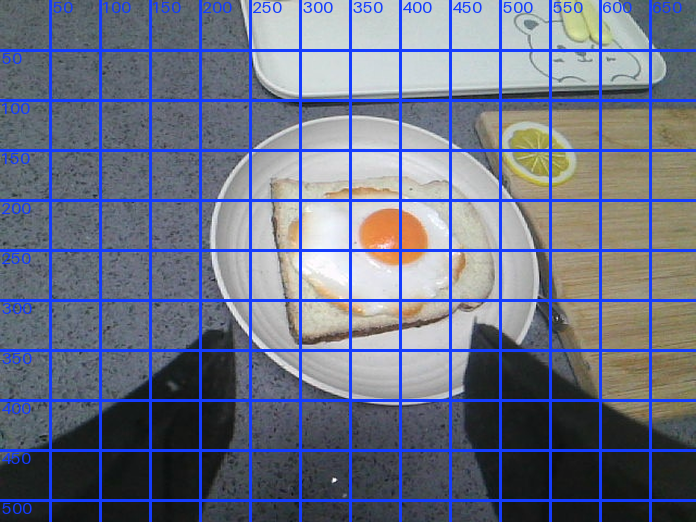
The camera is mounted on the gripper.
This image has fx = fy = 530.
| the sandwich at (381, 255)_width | 13.5 centimeters. |
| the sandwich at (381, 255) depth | 31.3 centimeters. |
